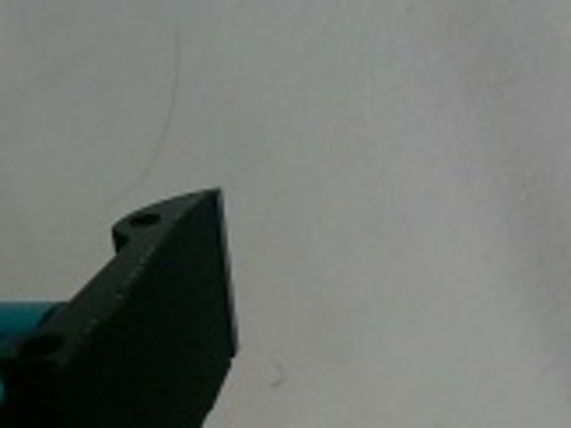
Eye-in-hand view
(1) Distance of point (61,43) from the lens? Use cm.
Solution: 22.8 centimetres
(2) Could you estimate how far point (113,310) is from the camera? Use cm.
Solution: 7.7 centimetres
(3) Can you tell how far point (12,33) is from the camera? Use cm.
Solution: 23.1 centimetres
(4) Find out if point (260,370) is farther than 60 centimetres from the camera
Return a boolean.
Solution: false
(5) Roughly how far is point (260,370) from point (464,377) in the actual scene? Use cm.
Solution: 6.3 centimetres
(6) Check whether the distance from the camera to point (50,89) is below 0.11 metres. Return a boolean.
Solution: false
